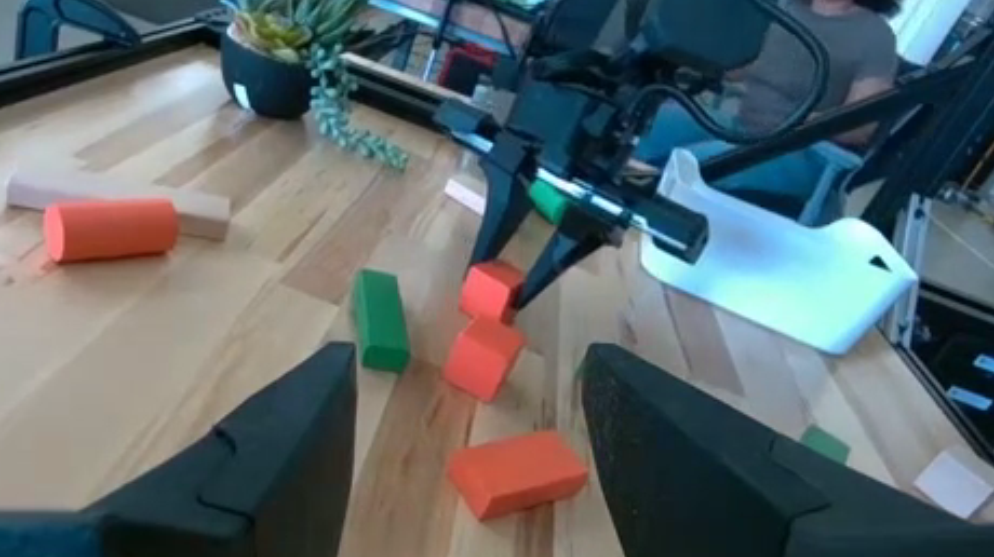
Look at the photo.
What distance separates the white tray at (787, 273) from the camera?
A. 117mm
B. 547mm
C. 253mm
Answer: B
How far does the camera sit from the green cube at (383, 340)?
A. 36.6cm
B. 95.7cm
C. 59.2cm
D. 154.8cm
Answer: A
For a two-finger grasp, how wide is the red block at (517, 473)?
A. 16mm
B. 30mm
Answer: B
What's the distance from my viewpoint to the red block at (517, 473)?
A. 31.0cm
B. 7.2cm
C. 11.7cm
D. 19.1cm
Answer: A
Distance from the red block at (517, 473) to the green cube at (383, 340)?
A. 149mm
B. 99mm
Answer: B
